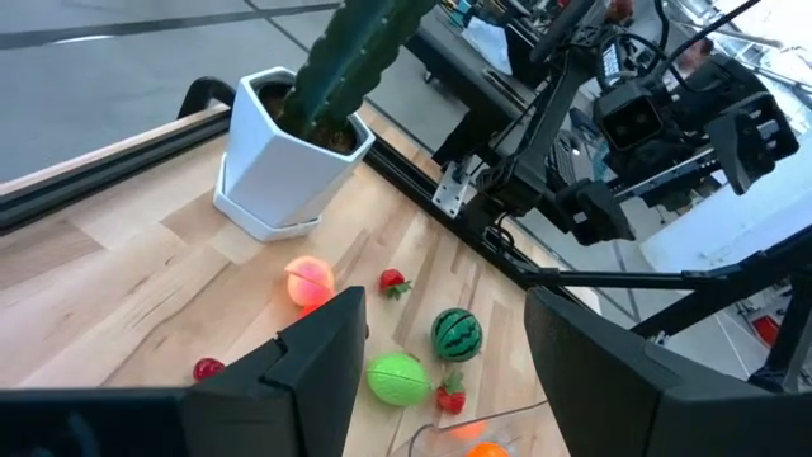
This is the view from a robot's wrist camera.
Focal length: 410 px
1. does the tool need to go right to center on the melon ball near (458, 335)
yes
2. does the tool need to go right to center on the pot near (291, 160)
no
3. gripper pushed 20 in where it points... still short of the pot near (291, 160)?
no
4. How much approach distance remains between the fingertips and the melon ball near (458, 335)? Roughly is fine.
roughly 0.31 m
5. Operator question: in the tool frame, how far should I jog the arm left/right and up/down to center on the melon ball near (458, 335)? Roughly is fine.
right: 0.05 m, down: 0.22 m
